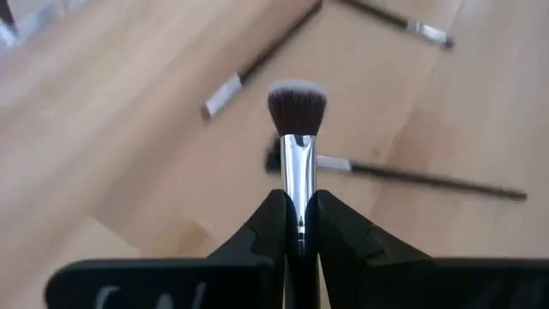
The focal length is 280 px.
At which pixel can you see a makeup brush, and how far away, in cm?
[298, 112], 11.3 cm

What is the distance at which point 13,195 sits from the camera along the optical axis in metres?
0.15

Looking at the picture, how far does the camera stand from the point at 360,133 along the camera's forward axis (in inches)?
7.05

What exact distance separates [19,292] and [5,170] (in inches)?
2.82

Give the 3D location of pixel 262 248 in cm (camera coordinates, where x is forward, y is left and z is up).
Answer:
(6.3, 0.3, -2.1)

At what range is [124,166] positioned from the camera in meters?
0.16

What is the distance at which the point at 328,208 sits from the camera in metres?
0.09

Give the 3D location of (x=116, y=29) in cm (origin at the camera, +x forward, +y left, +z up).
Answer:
(21.1, 12.3, 9.8)

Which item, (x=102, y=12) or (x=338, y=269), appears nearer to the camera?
(x=338, y=269)

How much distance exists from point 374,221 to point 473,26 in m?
0.19

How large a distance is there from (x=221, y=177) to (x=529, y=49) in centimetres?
25.5

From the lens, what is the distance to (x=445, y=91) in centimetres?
19.6

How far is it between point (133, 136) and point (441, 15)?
256 mm

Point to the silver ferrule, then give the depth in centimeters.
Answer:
(298, 225), 9.6 centimeters

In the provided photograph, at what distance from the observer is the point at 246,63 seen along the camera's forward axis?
0.658 feet

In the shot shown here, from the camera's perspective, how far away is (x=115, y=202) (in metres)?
0.15

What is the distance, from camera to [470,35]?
22.1cm

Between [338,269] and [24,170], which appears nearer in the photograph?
[338,269]

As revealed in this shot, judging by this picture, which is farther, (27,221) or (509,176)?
(509,176)
